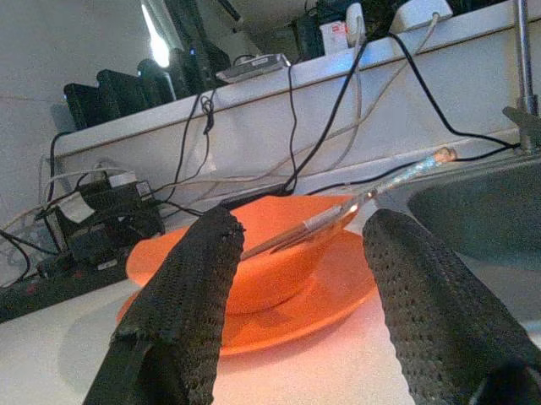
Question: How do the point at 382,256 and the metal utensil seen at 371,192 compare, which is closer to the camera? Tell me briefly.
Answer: The point at 382,256 is in front.

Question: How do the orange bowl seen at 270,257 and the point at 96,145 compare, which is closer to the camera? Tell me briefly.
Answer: The orange bowl seen at 270,257 is in front.

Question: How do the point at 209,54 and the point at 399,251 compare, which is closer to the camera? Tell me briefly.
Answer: The point at 399,251 is in front.

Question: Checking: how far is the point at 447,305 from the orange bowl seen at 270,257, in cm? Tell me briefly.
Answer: 15.3 cm or so.

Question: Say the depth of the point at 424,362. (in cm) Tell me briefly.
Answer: Close to 6.8 cm.

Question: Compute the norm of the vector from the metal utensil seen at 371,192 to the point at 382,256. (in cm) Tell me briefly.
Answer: Somewhere around 14.5 cm.

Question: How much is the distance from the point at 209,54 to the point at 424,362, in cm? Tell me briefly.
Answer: I'd say 72.5 cm.

